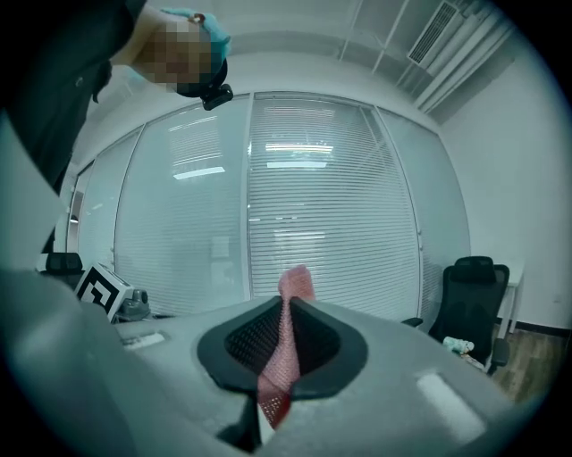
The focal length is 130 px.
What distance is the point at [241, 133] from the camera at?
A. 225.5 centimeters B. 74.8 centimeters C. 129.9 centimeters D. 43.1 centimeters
B. 74.8 centimeters
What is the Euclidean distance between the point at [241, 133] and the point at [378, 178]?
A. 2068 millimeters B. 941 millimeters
B. 941 millimeters
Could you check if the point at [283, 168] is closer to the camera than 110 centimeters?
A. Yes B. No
A. Yes
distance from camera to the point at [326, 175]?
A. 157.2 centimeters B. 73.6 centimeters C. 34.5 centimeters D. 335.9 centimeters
B. 73.6 centimeters
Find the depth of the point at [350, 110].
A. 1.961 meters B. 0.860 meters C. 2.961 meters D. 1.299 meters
B. 0.860 meters
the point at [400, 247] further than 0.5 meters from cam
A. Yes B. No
A. Yes
